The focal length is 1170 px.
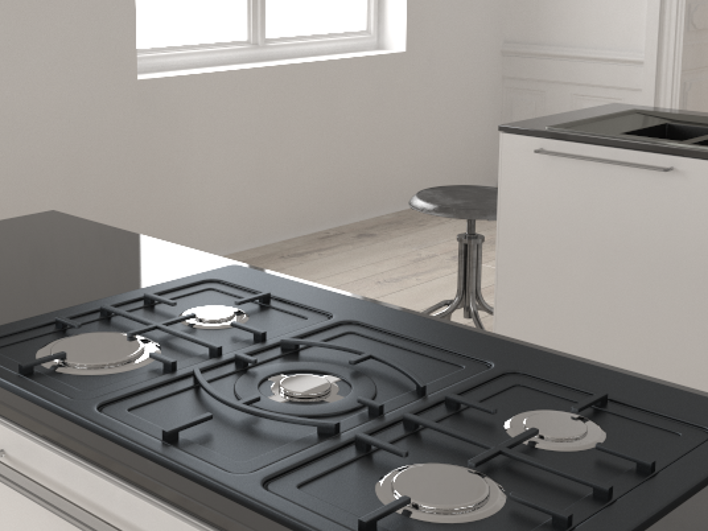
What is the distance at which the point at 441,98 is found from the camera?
246 inches

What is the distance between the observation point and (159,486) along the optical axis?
1.10 m

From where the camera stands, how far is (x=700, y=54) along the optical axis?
6174 millimetres

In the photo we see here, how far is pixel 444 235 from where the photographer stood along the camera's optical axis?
5619mm

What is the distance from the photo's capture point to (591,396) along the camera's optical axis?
4.25 ft

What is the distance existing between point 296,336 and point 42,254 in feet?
1.88

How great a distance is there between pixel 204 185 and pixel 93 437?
3.93 m

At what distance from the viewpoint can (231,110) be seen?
510 centimetres

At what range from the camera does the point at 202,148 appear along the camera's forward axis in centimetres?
502

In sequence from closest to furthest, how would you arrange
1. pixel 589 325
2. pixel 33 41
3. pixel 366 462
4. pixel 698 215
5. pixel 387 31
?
pixel 366 462, pixel 698 215, pixel 589 325, pixel 33 41, pixel 387 31

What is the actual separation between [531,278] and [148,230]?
2.12 meters

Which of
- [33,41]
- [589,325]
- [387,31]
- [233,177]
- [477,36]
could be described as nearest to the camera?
[589,325]

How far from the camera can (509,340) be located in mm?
1506

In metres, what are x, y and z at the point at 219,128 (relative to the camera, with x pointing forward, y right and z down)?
(5.07, -0.59, -0.60)

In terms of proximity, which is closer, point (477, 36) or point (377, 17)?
point (377, 17)

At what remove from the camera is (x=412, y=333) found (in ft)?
4.93

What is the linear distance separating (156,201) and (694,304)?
101 inches

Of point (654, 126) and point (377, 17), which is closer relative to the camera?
point (654, 126)

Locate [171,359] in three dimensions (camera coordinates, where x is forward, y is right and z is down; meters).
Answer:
(1.37, -0.21, 0.11)

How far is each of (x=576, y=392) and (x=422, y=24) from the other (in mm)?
4869

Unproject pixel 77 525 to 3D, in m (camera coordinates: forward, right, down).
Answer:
(1.12, -0.26, 0.25)

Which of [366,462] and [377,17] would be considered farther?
[377,17]

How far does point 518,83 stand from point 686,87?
0.92 meters
